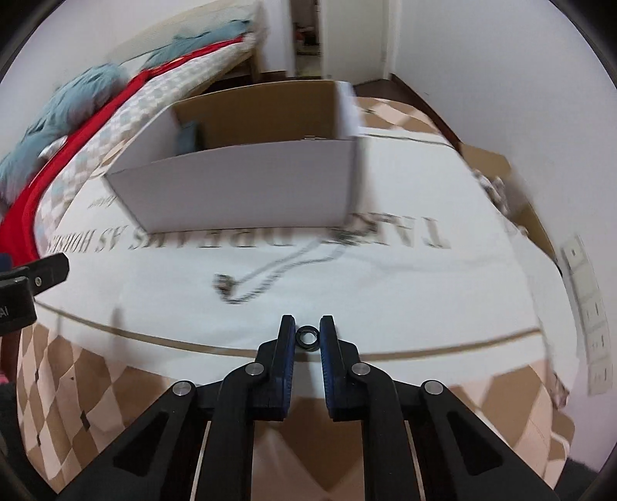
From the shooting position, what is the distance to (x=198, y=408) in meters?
0.062

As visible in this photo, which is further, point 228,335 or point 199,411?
point 228,335

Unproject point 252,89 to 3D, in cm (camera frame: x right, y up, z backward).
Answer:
(-5.1, 16.2, -17.5)

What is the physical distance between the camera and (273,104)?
0.190 m

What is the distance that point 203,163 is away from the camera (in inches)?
4.67

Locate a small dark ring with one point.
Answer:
[307, 337]

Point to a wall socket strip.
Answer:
(586, 308)

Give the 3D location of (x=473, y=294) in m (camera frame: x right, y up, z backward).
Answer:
(0.114, -0.022, -0.133)

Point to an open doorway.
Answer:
(304, 34)

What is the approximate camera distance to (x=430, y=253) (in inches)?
5.96

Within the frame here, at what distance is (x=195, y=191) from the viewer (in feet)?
0.451

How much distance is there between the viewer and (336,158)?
0.118 meters

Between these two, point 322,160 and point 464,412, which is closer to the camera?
point 464,412

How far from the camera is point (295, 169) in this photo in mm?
125

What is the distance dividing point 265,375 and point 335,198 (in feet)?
0.357

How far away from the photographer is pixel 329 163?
0.396ft

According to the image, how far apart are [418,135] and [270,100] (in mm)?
178

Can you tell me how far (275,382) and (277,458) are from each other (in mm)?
63

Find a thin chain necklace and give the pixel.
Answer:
(278, 273)

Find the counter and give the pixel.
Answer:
(96, 385)

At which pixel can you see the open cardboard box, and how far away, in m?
(246,192), 0.140 m

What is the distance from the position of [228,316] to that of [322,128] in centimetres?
19.3

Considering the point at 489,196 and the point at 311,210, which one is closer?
the point at 311,210
